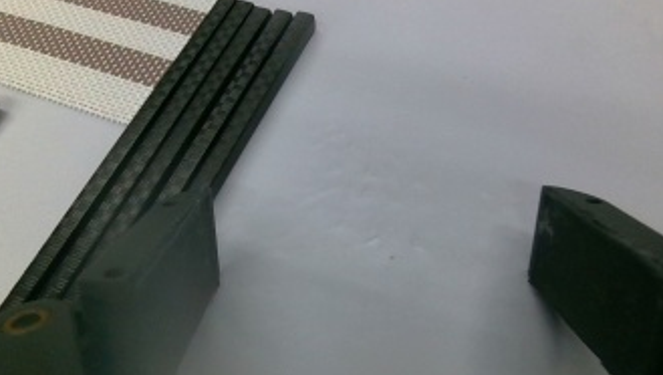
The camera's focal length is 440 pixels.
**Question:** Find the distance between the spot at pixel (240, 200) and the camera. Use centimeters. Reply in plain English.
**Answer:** The spot at pixel (240, 200) lies at roughly 11.3 cm from the camera.

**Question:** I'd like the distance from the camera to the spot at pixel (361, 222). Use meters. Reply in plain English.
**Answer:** The spot at pixel (361, 222) sits 0.109 m from the camera.

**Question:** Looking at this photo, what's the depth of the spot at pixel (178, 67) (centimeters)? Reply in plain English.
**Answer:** From the viewpoint of this photo, the spot at pixel (178, 67) is 12.9 cm away.

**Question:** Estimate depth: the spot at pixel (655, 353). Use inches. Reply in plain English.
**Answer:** Measured from the camera, the spot at pixel (655, 353) is 2.4 in away.

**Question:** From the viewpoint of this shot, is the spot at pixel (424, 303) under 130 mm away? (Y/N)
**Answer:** Y.

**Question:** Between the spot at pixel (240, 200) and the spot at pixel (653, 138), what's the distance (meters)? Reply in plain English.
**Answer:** The distance of the spot at pixel (240, 200) from the spot at pixel (653, 138) is about 0.115 m.

